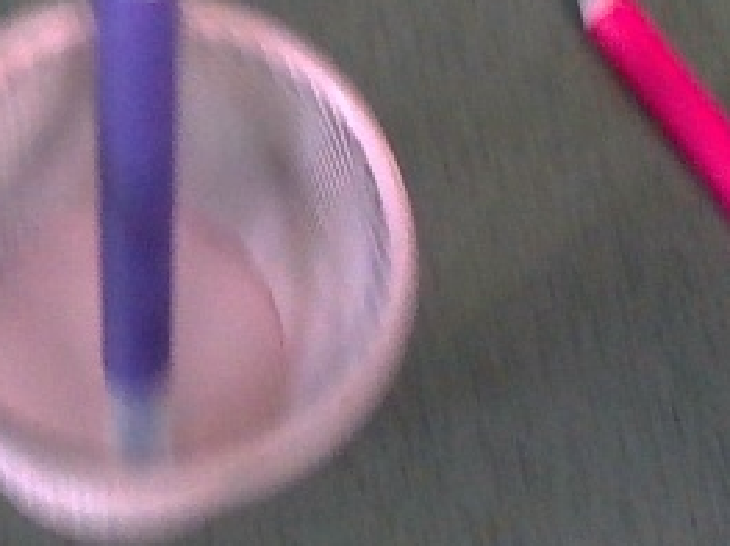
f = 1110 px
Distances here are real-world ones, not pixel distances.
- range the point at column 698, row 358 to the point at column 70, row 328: 17 centimetres.
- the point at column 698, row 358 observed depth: 32 centimetres.
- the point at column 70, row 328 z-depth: 27 centimetres.
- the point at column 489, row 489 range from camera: 29 centimetres.
